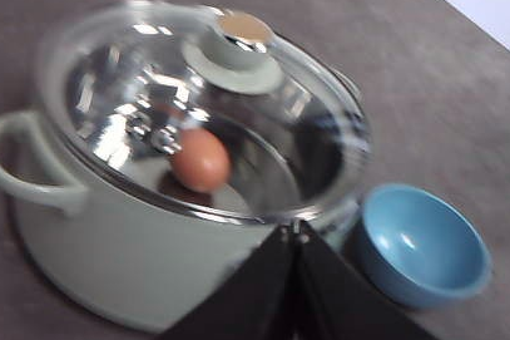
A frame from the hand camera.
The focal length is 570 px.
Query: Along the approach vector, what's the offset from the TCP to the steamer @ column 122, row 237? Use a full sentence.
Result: Along the tool axis, the steamer @ column 122, row 237 sits beyond the tool tip by 16.8 cm.
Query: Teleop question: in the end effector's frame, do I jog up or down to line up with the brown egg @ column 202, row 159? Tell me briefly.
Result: Shift down.
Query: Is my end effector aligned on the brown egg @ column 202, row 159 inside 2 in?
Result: No.
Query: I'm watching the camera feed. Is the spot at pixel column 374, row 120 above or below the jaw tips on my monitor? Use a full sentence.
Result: The spot at pixel column 374, row 120 appears above the jaw tips in the shot.
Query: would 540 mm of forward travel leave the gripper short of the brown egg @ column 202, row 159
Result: No.
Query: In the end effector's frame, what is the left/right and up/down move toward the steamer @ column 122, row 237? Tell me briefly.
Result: Move 9.8 cm to the left and 10.3 cm down.
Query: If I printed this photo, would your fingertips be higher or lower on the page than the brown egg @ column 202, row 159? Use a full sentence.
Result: In the photo, the fingertips appear lower than the brown egg @ column 202, row 159.
